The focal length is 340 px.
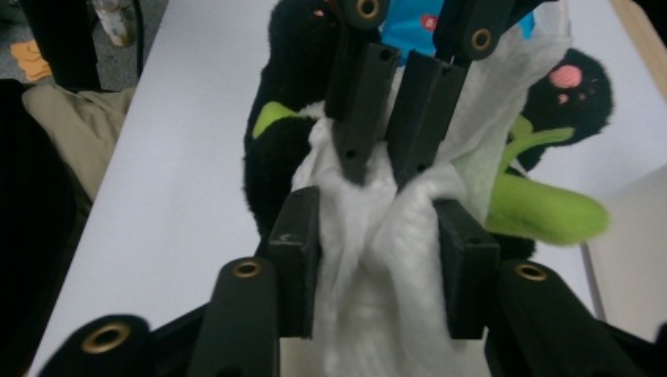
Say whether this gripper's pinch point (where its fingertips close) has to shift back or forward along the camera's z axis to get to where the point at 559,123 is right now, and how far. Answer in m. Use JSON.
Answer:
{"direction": "forward", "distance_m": 0.029}

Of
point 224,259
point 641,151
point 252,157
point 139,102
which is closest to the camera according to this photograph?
point 252,157

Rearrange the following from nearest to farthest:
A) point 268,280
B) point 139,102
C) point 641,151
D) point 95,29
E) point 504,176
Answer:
point 268,280
point 504,176
point 139,102
point 641,151
point 95,29

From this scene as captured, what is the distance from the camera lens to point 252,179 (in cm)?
12.4

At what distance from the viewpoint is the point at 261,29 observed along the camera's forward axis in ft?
0.97

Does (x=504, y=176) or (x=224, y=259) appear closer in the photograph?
(x=504, y=176)

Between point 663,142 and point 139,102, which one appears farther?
point 663,142

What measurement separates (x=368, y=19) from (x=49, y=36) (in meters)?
0.52

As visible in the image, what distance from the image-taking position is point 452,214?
0.08 metres

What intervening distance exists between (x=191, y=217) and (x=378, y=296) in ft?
0.54

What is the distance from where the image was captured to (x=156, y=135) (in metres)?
0.23

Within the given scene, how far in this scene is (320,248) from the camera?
8.2 cm

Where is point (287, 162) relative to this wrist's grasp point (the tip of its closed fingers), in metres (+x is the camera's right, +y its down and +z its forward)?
(-0.025, -0.016, 0.009)

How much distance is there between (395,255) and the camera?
0.07m

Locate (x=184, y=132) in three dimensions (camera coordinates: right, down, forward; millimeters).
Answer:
(-103, -39, 236)

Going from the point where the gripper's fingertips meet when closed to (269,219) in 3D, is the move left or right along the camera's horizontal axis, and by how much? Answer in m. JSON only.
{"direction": "left", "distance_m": 0.031}

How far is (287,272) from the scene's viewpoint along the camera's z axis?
68 mm

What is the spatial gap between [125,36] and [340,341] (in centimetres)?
127.5

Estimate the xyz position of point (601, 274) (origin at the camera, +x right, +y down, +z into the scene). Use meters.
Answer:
(0.185, 0.059, 0.234)

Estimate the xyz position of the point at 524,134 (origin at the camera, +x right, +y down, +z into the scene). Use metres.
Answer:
(0.068, -0.019, 0.120)

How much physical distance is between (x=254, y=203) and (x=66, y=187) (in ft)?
0.86

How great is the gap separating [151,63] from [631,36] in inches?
20.86

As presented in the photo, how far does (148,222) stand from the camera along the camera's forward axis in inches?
8.07

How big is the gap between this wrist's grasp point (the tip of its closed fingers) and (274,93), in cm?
5.7

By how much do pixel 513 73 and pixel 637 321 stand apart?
20.4cm

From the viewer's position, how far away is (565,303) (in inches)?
2.22

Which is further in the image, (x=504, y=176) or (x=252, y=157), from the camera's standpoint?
(x=252, y=157)
